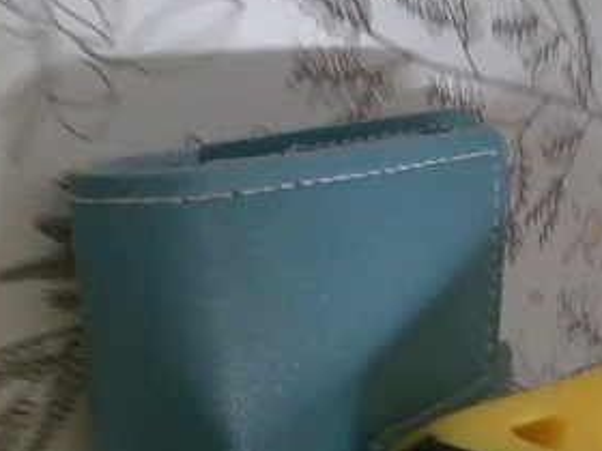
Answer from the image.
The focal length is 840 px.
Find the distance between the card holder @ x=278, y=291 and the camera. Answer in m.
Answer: 0.10 m.
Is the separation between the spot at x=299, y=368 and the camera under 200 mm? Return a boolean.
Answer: True
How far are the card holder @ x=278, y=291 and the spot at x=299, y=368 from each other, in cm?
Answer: 1 cm.
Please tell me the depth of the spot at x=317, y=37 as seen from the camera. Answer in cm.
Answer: 13 cm.
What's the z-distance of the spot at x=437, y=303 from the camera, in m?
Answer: 0.12 m.
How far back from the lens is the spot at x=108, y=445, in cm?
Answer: 10 cm.
